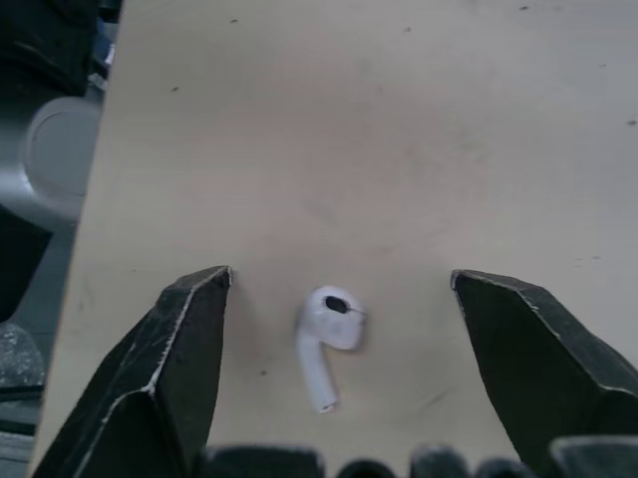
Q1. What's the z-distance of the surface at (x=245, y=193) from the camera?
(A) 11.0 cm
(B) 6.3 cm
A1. A

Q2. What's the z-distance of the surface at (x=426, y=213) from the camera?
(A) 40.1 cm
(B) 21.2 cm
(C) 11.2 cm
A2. C

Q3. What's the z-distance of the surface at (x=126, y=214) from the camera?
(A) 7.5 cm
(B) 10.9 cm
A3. B

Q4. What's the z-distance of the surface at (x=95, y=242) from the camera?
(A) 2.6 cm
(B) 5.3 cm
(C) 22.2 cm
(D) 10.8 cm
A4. D

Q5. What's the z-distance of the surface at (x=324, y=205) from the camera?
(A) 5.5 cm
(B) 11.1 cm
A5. B

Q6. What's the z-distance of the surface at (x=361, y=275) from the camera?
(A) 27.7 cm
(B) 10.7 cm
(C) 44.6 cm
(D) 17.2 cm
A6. B

